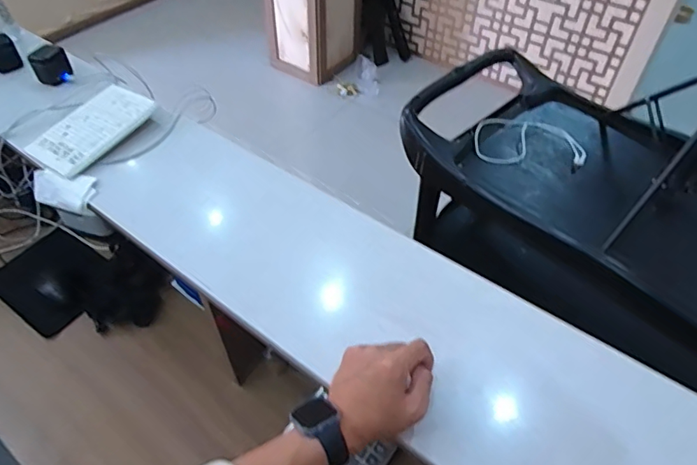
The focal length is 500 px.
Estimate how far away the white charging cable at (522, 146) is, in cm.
118.7
